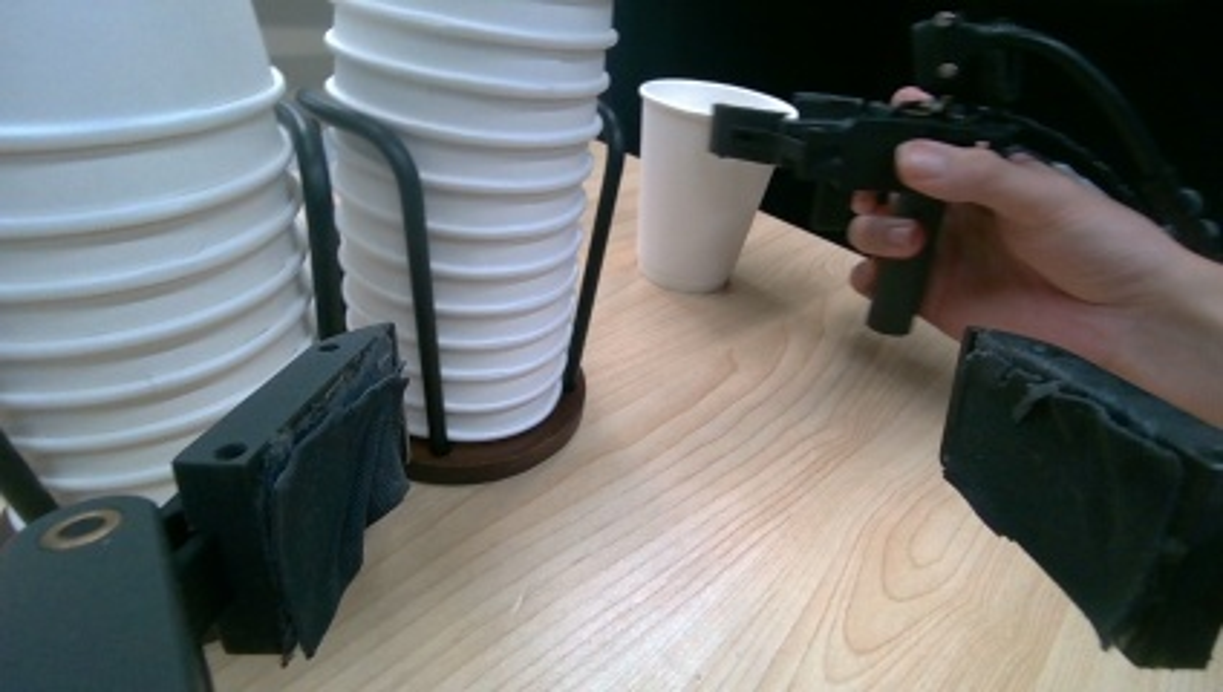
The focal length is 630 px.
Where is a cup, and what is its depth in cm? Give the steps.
Location: (702, 191)
Endpoints: (641, 180), (762, 195)
Size in pixels = √((762 − 641)² + (195 − 180)²) = 122 px
Physical size ≈ 6.9 cm
Depth = focal length × physical size ÷ size in pixels = 630 × 6.9 ÷ 122 = 35.6 cm
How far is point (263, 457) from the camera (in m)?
0.066
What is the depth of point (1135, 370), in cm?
26.3
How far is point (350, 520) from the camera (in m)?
0.081
